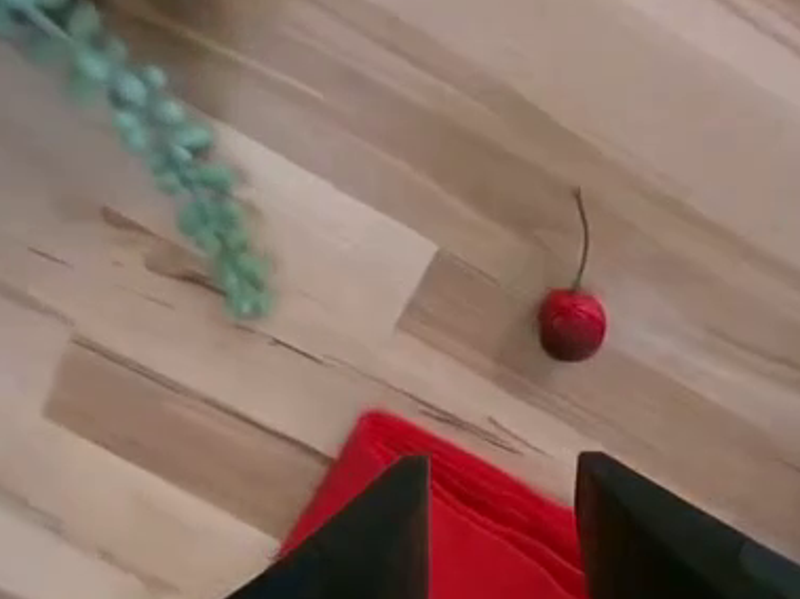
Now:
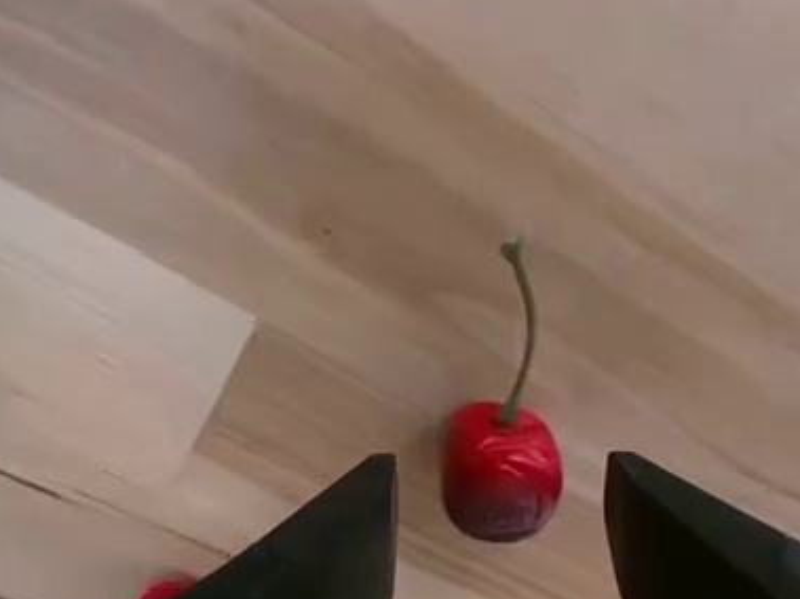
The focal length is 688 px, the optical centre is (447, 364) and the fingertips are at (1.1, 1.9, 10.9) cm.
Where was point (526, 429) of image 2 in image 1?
[584, 297]
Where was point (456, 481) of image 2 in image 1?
[545, 331]
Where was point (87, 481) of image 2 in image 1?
[335, 349]
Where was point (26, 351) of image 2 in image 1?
[312, 269]
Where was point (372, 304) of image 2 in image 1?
[501, 237]
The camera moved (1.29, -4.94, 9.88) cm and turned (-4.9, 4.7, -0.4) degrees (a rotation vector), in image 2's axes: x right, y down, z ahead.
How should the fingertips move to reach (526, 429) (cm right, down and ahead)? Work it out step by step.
In image 1: (584, 297)
Lens distortion: small
With the camera's turn undone = (584, 297) rotated by (4.9, -4.7, 0.4) degrees = (528, 239)
Parallax in y = 239 − 429 = -190 px
Pixels from centre = 239 − 364 = -125 px
Depth = (focal length × move down − pixels from centre × move ahead) ÷ parallax = (688 × (-4.94) − (-125) × 9.88) ÷ (-190) = (-3398.72 − (-1235)) ÷ (-190) = -2163.72 ÷ (-190) = 11.4 cm
Right of the camera = (x − centre x) × depth ÷ focal length = (526 − 447) × 11.4 ÷ 688 = 1.3 cm
Down from the camera = (y − centre y) × depth ÷ focal length = (429 − 364) × 11.4 ÷ 688 = 1.1 cm
Offset = (right, down, depth) − fingertips = (1.3, 1.1, 11.4) − (1.1, 1.9, 10.9) = (0.2, -0.8, 0.5) cm
Would the fingertips close on that exact spot? maybe
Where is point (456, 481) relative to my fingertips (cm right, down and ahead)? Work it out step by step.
In image 1: (545, 331)
Lens distortion: small
With the camera's turn undone = (545, 331) rotated by (4.9, -4.7, 0.4) degrees = (489, 273)
Parallax in y = 273 − 481 = -208 px
Pixels from centre = 273 − 364 = -91 px
Depth = (focal length × move down − pixels from centre × move ahead) ÷ parallax = (688 × (-4.94) − (-91) × 9.88) ÷ (-208) = (-3398.72 − (-899.08)) ÷ (-208) = -2499.64 ÷ (-208) = 12.0 cm
Right of the camera = (x − centre x) × depth ÷ focal length = (456 − 447) × 12.0 ÷ 688 = 0.2 cm
Down from the camera = (y − centre y) × depth ÷ focal length = (481 − 364) × 12.0 ÷ 688 = 2.0 cm
Offset = (right, down, depth) − fingertips = (0.2, 2.0, 12.0) − (1.1, 1.9, 10.9) = (-0.9, 0.1, 1.1) cm
Would the fingertips close on that exact spot? maybe
